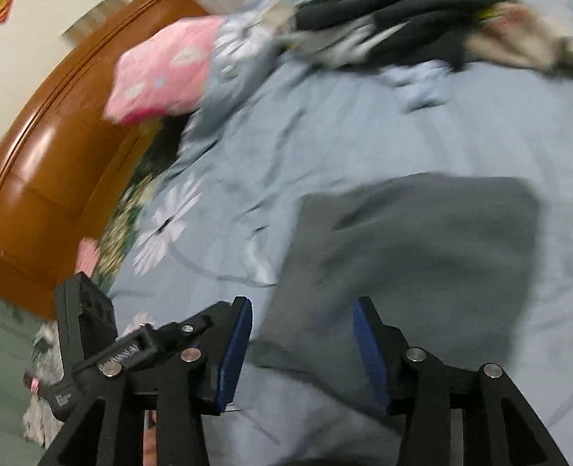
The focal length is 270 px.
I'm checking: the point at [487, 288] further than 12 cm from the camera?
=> Yes
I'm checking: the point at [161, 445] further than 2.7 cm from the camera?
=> Yes
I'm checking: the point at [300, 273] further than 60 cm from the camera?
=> No
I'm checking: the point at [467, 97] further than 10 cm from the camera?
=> Yes
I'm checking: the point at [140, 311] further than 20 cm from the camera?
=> Yes
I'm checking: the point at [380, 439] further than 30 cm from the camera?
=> No
